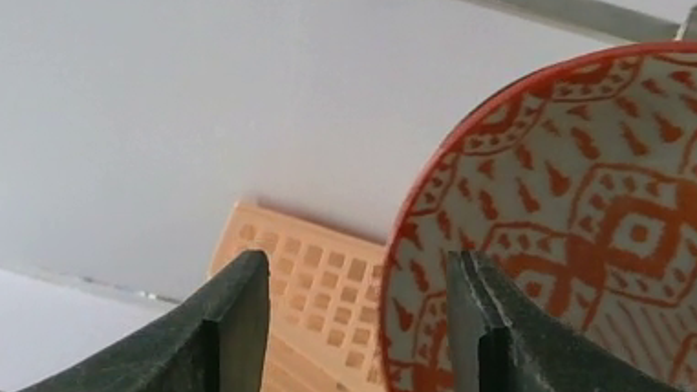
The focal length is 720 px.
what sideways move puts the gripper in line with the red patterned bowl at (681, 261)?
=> 0.071m right.
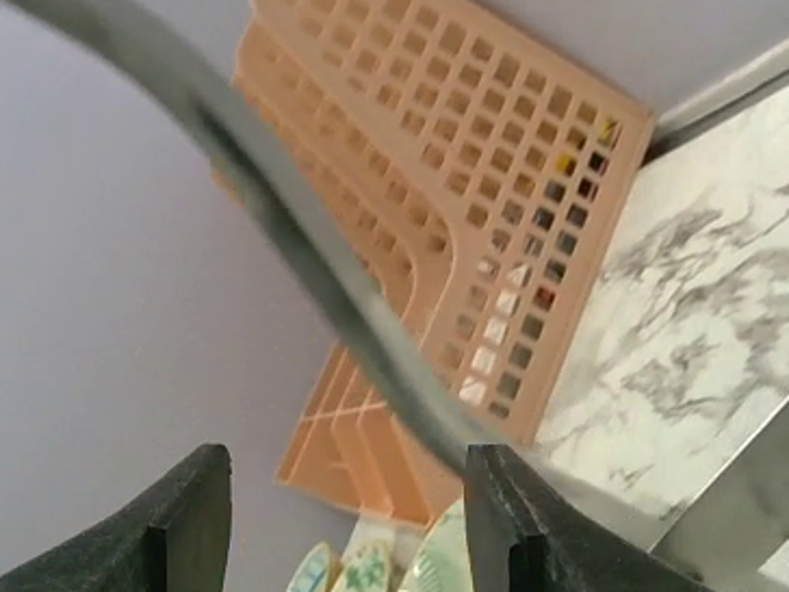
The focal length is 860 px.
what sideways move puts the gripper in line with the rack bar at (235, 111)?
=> 0.026m left.
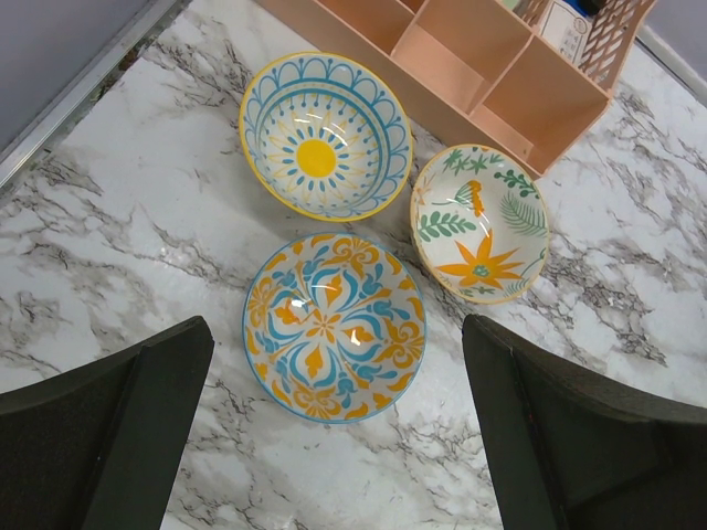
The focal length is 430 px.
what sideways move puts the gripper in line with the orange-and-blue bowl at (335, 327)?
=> 0.008m left.
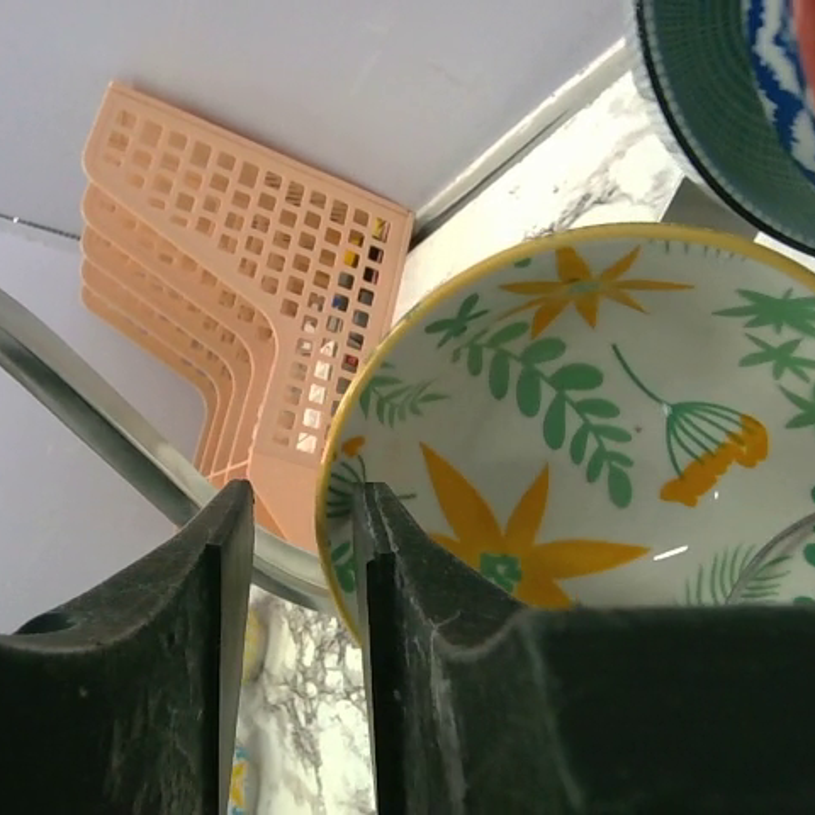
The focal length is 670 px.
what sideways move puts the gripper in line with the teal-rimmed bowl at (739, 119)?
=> 0.075m right.
